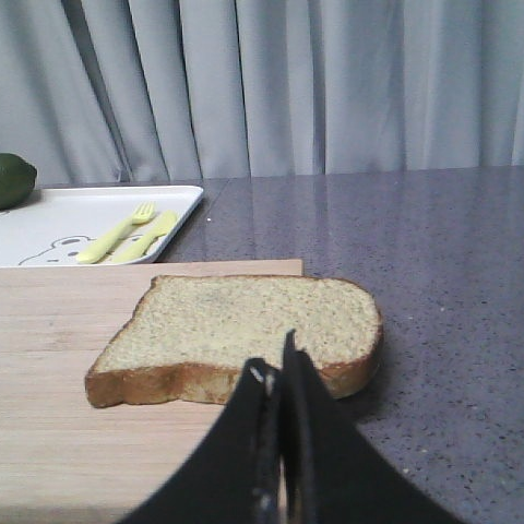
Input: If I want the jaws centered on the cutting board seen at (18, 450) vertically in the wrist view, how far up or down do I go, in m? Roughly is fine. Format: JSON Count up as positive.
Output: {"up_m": -0.09}
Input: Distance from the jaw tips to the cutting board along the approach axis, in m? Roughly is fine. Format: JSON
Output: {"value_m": 0.09}
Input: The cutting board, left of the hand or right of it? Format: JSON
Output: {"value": "left"}
